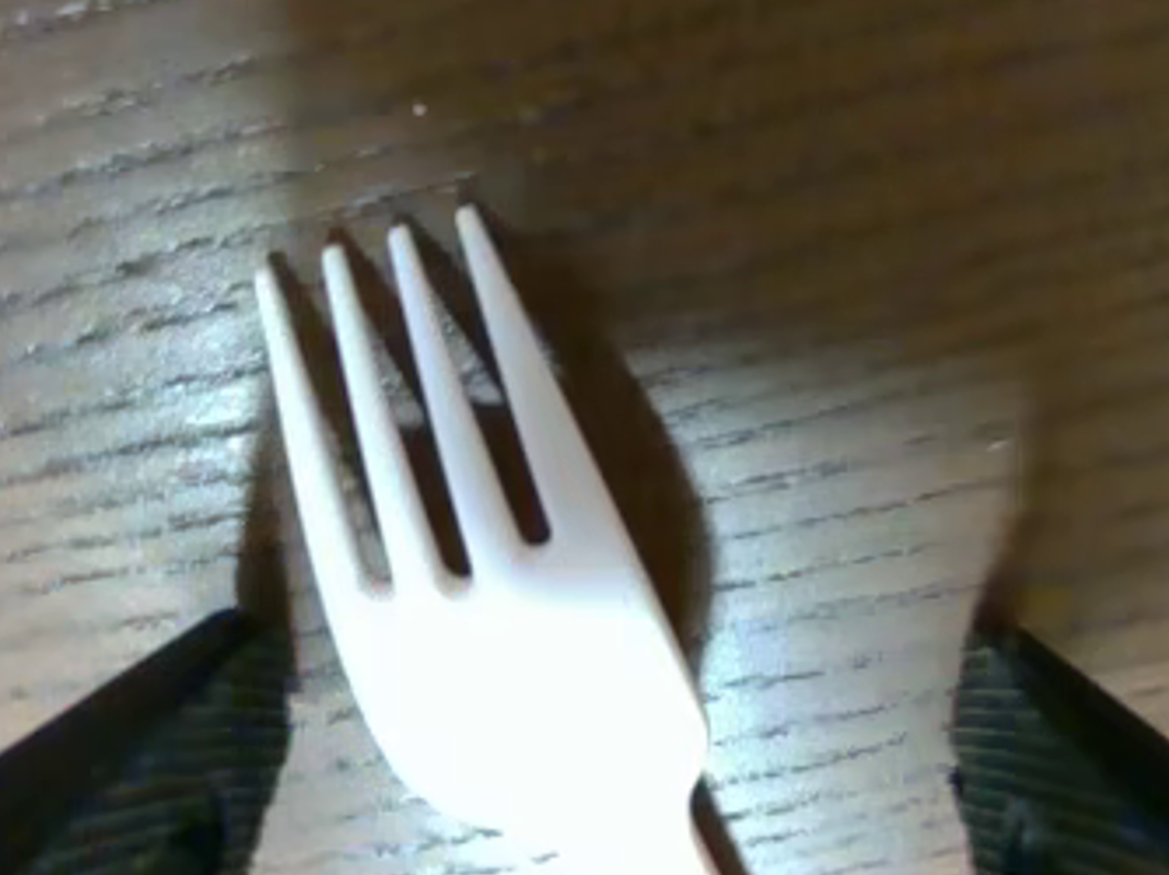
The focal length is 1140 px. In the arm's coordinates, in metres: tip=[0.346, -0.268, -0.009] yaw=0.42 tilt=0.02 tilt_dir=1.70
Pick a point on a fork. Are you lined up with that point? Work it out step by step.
Fork: pixel (519, 677)
Going straight down, the gripper lands at: (609, 709)
Offset right in the image ≈ -0.007 m
Offset up in the image ≈ 0.010 m
Image right, in the arm's axes = (cos(yaw), sin(yaw)) = (cos(0.42), sin(0.42)) = (0.913, 0.408)
Image up, in the arm's axes = (-sin(yaw), cos(yaw)) = (-0.408, 0.913)
Move = offset right * image right + offset up * image up = -0.007 * (0.913, 0.408) + 0.010 * (-0.408, 0.913) = (-0.010, 0.006) m
New position = tip + move = (0.346, -0.268) + (-0.010, 0.006) = (0.336, -0.262) m
Distance to move = sqrt((-0.010)^2 + 0.006^2) = 0.012 m
Lined up (within 0.02 m)? 0.012 < 0.02, so yes
